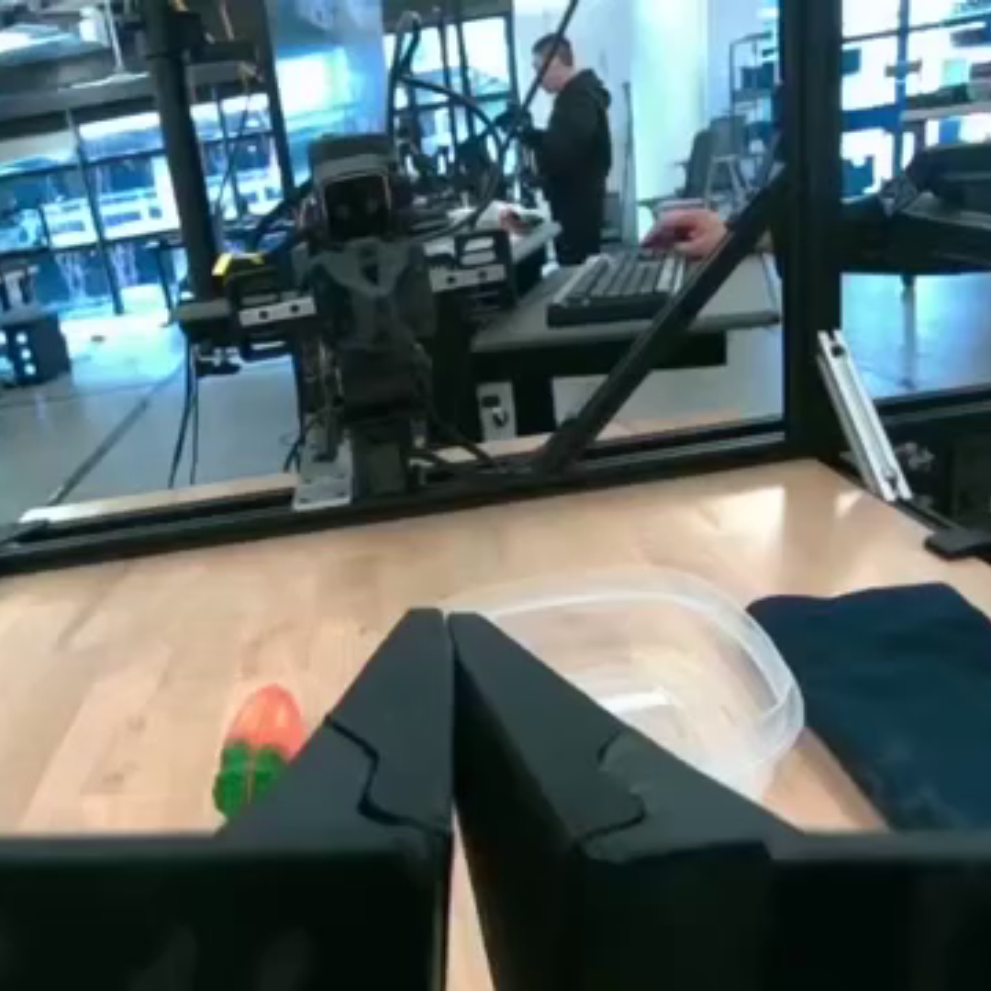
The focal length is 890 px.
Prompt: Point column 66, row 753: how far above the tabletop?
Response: around 0.0 centimetres

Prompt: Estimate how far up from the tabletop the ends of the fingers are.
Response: around 22.9 centimetres

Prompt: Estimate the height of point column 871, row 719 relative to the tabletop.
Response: around 1.6 centimetres

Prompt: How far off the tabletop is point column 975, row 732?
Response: around 1.5 centimetres

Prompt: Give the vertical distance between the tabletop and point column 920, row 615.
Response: around 1.8 centimetres

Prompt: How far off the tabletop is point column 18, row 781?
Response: around 0.0 centimetres

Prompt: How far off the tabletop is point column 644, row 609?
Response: around 1.9 centimetres

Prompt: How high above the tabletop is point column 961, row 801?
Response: around 1.6 centimetres

